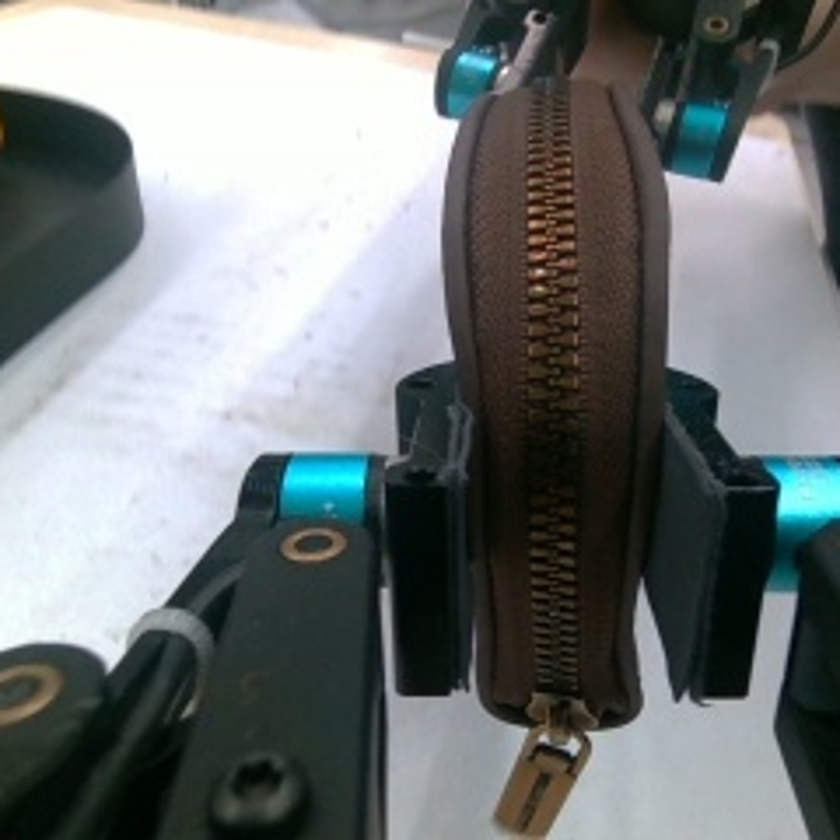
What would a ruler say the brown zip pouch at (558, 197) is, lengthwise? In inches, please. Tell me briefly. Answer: Looks like 3.3 inches.
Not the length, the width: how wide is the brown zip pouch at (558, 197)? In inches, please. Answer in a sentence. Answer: I'd say 0.9 inches.
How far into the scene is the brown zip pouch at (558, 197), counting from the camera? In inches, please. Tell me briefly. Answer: 3.4 inches.
